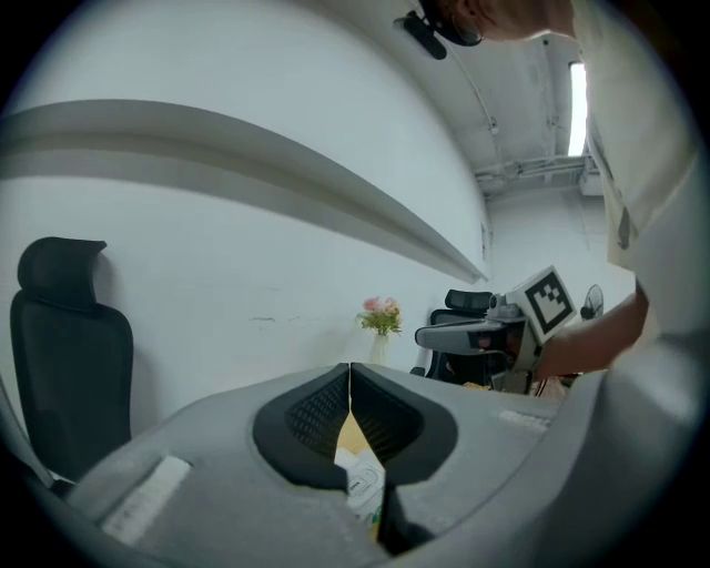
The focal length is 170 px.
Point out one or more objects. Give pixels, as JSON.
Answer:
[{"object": "wet wipes pack", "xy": [363, 484]}]

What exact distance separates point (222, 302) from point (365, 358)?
66.1cm

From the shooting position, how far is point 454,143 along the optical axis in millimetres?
1438

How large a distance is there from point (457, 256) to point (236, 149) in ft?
5.46

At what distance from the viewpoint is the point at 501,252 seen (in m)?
2.43

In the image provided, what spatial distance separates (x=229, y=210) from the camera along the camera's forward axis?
407 millimetres

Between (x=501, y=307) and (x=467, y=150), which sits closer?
(x=501, y=307)

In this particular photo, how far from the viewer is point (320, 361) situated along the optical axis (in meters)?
0.62

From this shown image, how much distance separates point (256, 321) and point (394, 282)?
69.3 centimetres

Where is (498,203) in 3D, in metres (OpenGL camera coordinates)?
(2.795, 1.534, -2.474)

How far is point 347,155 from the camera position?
47.8cm

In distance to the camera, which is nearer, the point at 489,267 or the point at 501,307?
the point at 501,307

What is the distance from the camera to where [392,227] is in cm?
88.7

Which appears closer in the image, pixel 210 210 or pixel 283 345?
pixel 210 210

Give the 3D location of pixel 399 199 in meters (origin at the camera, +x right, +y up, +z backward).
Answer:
(0.195, 0.358, -0.662)

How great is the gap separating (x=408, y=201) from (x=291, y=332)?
73.8cm

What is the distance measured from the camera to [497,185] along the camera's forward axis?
2208 mm

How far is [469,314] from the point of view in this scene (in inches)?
42.07
